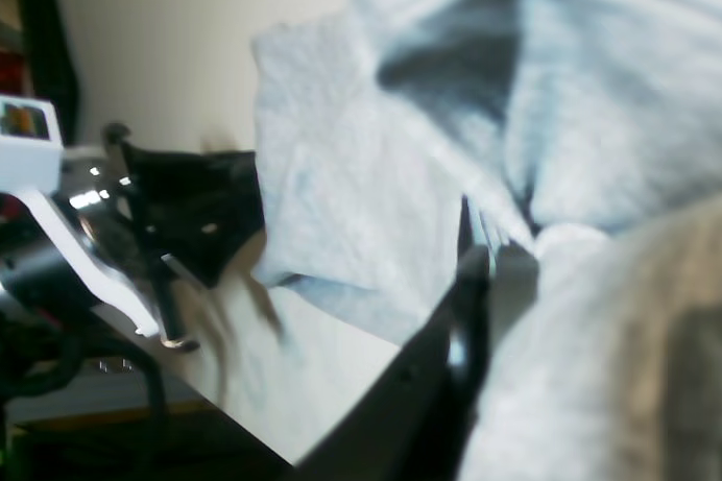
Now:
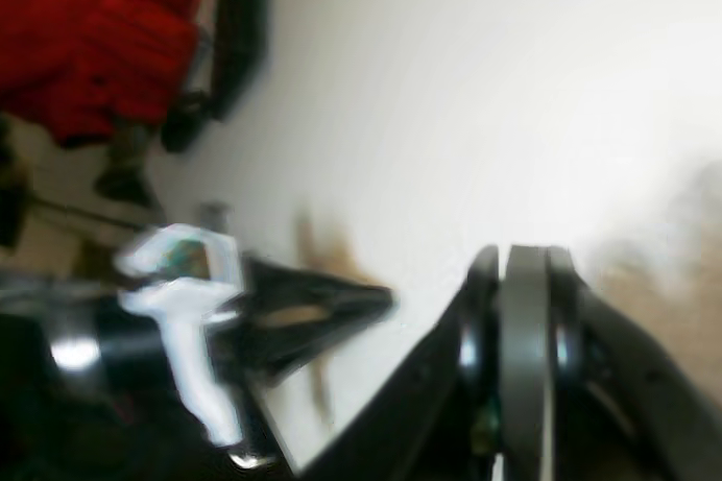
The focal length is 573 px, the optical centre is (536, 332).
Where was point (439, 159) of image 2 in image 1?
[236, 67]
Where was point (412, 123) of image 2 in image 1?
[209, 52]
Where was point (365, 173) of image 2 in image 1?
[189, 117]
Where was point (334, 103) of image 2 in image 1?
[150, 76]
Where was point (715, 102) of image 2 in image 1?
out of view
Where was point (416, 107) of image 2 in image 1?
[208, 38]
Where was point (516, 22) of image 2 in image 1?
out of view
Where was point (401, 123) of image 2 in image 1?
[201, 58]
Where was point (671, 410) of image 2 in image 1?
on the gripper
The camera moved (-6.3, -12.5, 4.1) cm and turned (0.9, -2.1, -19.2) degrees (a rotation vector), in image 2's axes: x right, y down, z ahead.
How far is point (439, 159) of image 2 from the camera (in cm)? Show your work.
Match in image 1: (236, 67)
Lens distortion: small
Without the rotation = (236, 67) rotated by (-0.9, 2.1, 19.2) degrees = (363, 3)
Disparity in y = 3 − 159 = -156 px
Pixels from centre = 3 − 332 = -329 px
Depth = (focal length × move down − pixels from centre × move ahead) / disparity = (573 × (-12.5) − (-329) × 4.1) / (-156) = (-7162.5 − (-1348.9)) / (-156) = -5813.6 / (-156) = 37.3 cm
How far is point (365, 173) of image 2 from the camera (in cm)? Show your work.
Match in image 1: (189, 117)
Lens distortion: small
Without the rotation = (189, 117) rotated by (-0.9, 2.1, 19.2) degrees = (304, 35)
Disparity in y = 35 − 173 = -138 px
Pixels from centre = 35 − 332 = -297 px
Depth = (focal length × move down − pixels from centre × move ahead) / disparity = (573 × (-12.5) − (-297) × 4.1) / (-138) = (-7162.5 − (-1217.7)) / (-138) = -5944.8 / (-138) = 43.1 cm
